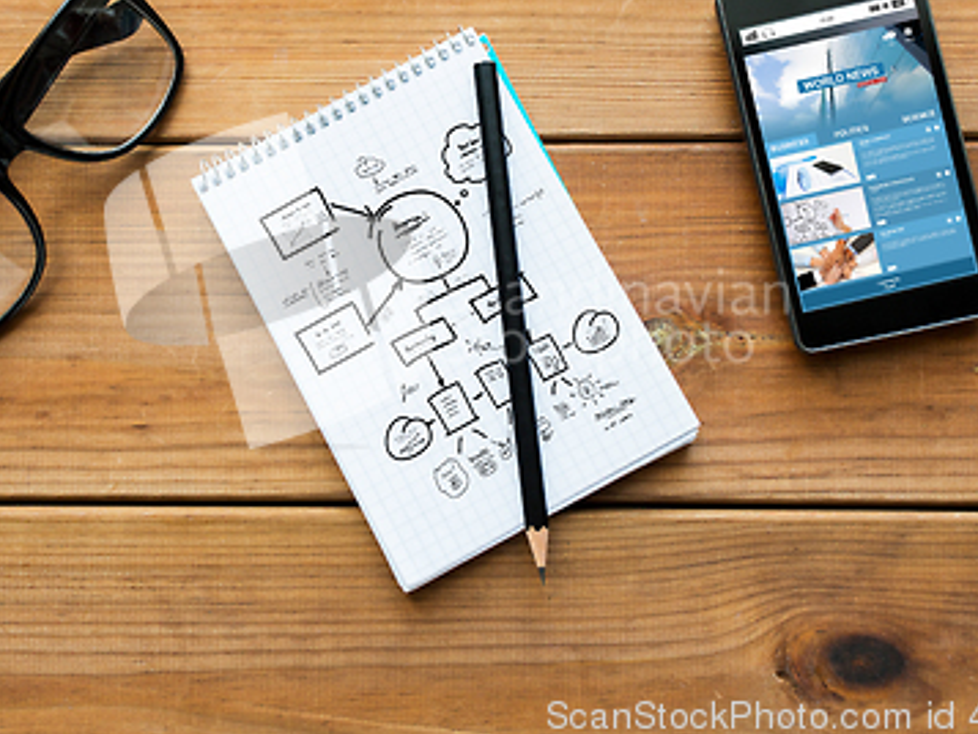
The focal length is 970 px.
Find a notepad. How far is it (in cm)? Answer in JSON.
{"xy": [428, 310], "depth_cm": 32.8}
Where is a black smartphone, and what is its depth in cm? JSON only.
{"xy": [867, 127], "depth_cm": 32.6}
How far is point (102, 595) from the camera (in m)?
0.328
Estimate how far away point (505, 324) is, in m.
0.323
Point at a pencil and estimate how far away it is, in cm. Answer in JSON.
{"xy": [510, 310], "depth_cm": 32.2}
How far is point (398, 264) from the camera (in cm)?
33.0
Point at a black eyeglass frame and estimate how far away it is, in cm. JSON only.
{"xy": [4, 146], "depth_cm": 33.3}
